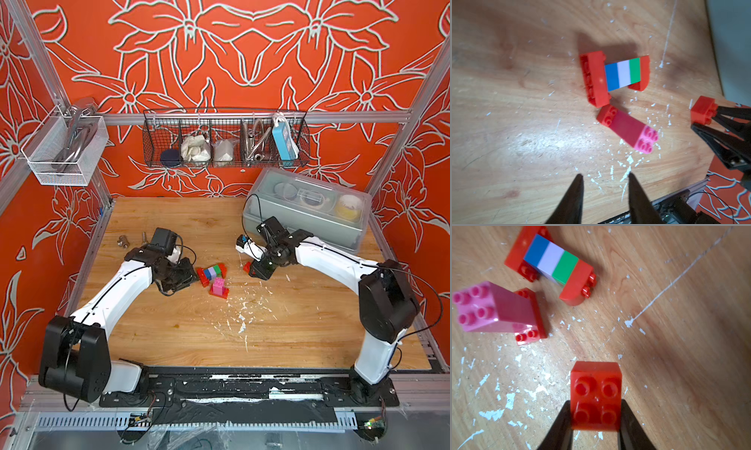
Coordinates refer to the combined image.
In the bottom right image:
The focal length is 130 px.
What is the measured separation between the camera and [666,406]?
6.87 inches

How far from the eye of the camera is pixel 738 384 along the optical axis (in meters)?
0.17

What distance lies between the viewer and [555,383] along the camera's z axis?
0.18 meters

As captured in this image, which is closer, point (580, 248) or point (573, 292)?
point (573, 292)

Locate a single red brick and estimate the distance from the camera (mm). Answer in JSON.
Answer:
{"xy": [595, 390], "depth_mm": 74}

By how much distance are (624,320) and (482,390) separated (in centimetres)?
22.8

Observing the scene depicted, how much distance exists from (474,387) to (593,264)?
0.24 m

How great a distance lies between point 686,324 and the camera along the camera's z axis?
6.76 inches

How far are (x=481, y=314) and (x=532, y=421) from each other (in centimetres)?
15.4

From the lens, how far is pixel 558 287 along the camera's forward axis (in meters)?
0.17

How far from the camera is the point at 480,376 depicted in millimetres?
178

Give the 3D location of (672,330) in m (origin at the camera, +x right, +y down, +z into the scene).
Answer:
(0.094, -0.009, 0.172)

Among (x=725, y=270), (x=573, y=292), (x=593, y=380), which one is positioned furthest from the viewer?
(x=725, y=270)

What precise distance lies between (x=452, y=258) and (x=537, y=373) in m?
0.21

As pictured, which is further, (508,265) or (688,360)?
(688,360)

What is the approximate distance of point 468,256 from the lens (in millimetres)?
175

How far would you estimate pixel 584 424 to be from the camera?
73 mm

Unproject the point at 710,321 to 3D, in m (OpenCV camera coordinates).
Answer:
(0.143, -0.021, 0.171)
